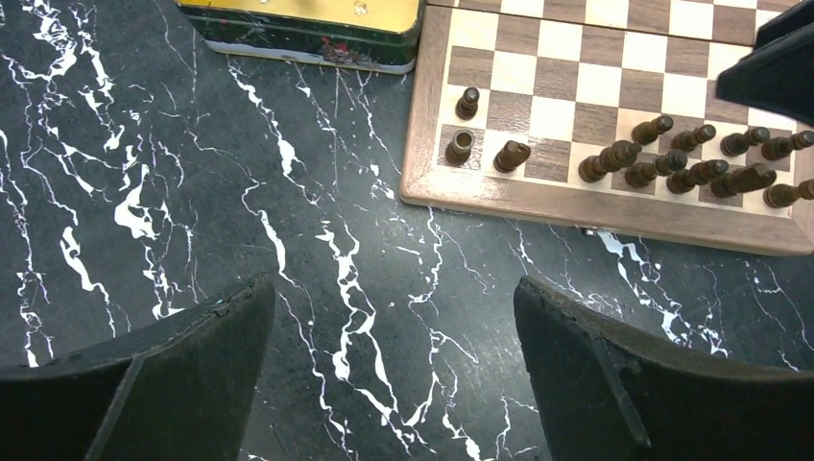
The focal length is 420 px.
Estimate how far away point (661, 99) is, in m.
0.29
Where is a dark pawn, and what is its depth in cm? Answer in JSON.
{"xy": [467, 103], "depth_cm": 27.0}
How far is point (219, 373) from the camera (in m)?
0.10
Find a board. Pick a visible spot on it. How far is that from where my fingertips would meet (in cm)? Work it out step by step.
Where the fingertips would meet: at (392, 284), depth ≈ 14.9 cm
Board: at (575, 81), depth ≈ 29.4 cm
Ahead = object depth - fingertip depth = 29.4 - 14.9 = 14.5 cm
Right of the fingertips ≈ 12.8 cm
Down from the fingertips ≈ -12.7 cm
Total distance = √(ahead² + right² + down²) = √(14.5² + 12.8² + (-12.7)²) = 23.1 cm
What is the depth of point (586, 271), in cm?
30.6
